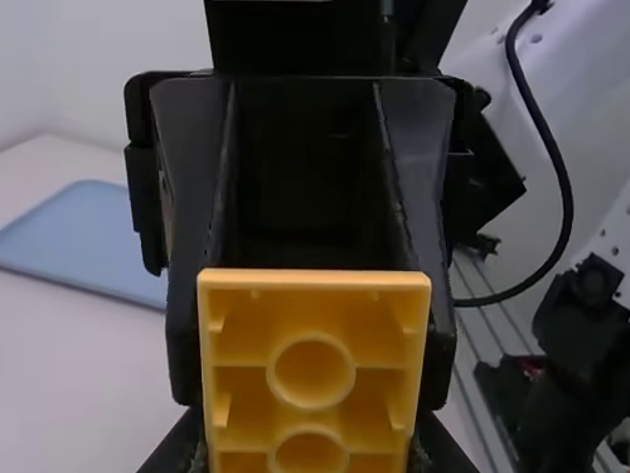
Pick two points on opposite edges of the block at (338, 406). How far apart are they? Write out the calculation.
True size ≈ 2.9 cm
Edge pixels: (204, 406), (416, 406)
Size in pixels = 416 - 204 = 212 px
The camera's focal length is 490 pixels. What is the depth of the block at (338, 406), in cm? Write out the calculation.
Distance = focal length · true size / size in pixels = 490 · 2.9 / 212 = 6.7 cm
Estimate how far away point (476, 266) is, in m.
0.82
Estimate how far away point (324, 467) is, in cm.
6.9
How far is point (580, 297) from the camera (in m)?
0.36
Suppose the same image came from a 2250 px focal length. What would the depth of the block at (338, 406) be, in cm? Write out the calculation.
Distance = focal length · true size / size in pixels = 2250 · 2.9 / 212 = 30.8 cm
